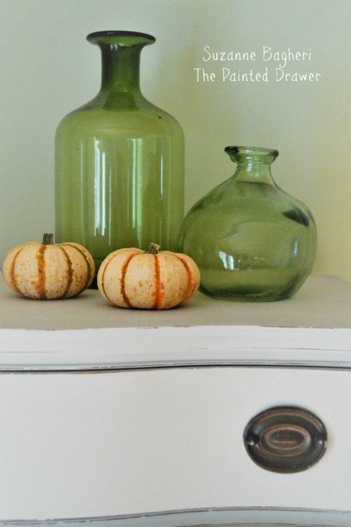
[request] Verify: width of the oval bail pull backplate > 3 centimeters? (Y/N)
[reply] Y
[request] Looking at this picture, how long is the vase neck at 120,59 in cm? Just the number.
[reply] 6.0
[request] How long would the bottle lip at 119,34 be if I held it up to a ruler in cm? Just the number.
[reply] 6.4
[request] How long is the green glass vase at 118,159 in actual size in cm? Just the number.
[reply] 22.7
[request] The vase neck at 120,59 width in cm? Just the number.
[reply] 3.6
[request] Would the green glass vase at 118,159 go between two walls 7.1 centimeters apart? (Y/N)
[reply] N
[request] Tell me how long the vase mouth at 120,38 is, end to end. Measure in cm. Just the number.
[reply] 6.6
